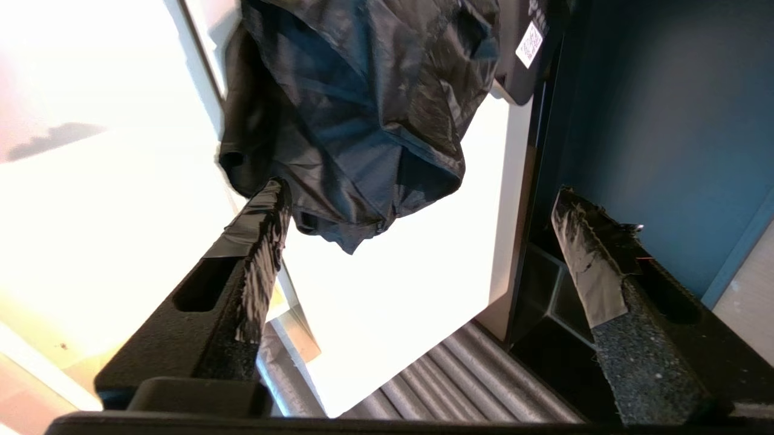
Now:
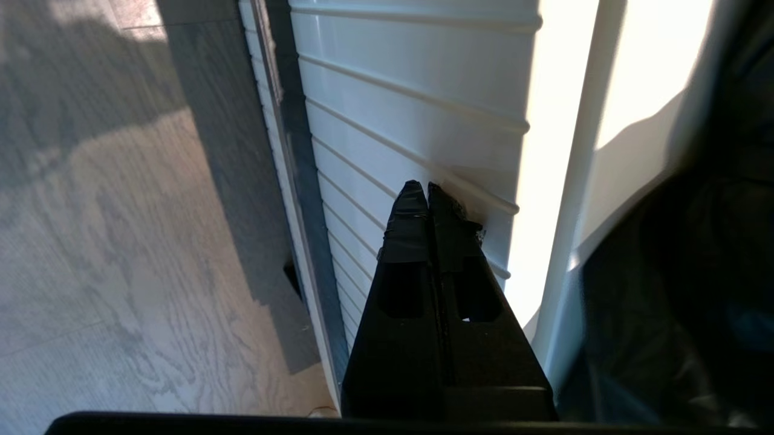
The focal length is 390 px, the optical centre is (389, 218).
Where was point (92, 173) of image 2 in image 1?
out of view
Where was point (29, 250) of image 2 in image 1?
out of view
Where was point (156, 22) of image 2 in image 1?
out of view
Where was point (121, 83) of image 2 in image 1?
out of view
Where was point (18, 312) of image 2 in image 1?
out of view
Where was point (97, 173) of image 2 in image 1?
out of view
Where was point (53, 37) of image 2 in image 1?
out of view
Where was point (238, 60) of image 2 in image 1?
out of view
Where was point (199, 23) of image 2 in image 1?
out of view
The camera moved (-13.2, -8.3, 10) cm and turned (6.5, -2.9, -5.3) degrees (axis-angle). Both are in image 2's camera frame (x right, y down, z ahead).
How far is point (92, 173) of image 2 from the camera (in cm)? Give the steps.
In image 1: out of view, so can't triangulate
Depth ~ 40.3 cm
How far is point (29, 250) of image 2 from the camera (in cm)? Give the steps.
In image 1: out of view, so can't triangulate
Depth ~ 40.1 cm
